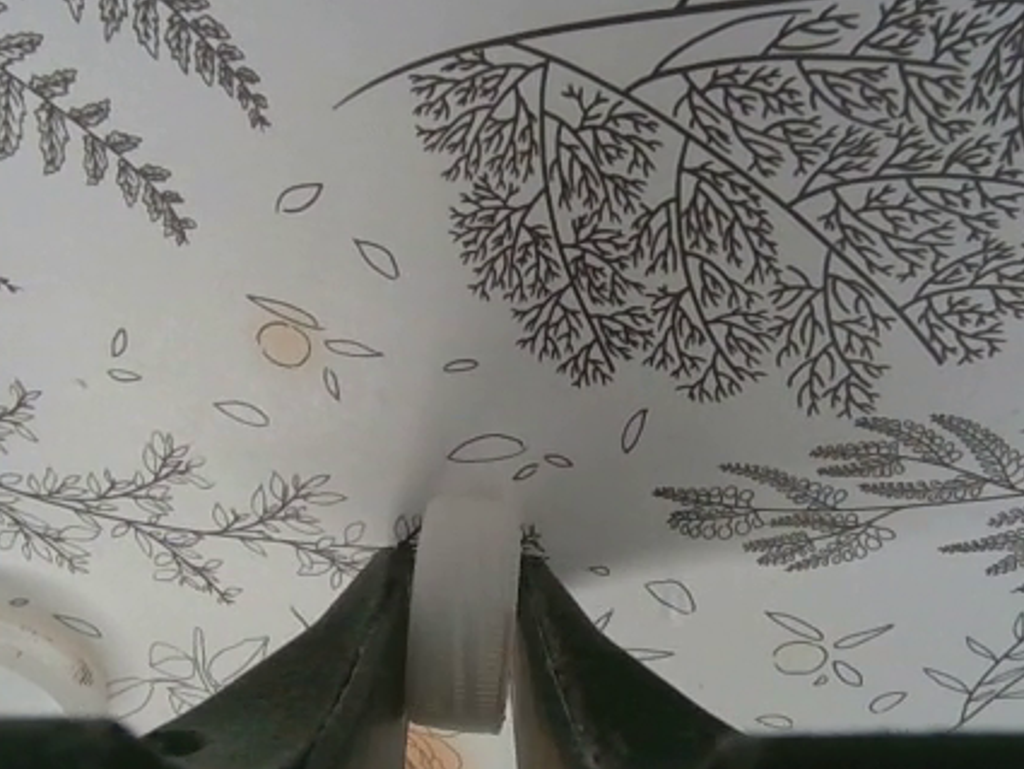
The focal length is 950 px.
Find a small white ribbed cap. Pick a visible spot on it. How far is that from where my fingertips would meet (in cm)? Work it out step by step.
Where the fingertips would meet: pixel (458, 571), depth ≈ 14.9 cm
Small white ribbed cap: pixel (471, 623), depth ≈ 13.6 cm
Ahead = object depth − fingertip depth = 13.6 − 14.9 = -1.3 cm
Right of the fingertips ≈ 0.2 cm
Down from the fingertips ≈ 0.6 cm
Straight-line distance = √(ahead² + right² + down²) = √((-1.3)² + 0.2² + 0.6²) = 1.4 cm
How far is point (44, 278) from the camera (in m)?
0.130
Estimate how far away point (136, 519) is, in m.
0.155
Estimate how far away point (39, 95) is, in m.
0.115
